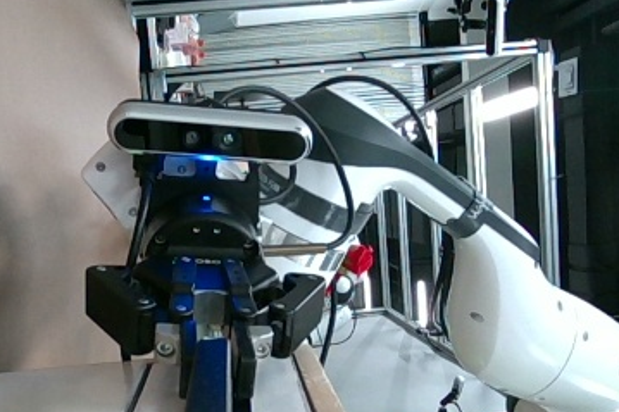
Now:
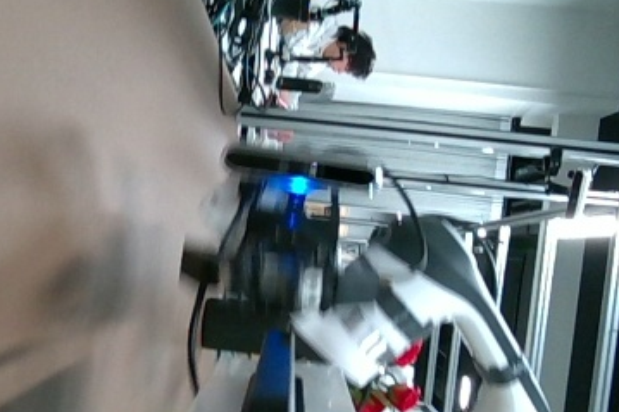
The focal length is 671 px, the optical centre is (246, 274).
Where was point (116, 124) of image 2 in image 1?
out of view
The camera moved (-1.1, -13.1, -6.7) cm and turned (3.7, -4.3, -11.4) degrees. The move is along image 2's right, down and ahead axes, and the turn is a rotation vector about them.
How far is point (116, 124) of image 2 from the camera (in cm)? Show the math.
Same point in image 1: out of view, so can't triangulate
Depth ≈ 53.6 cm
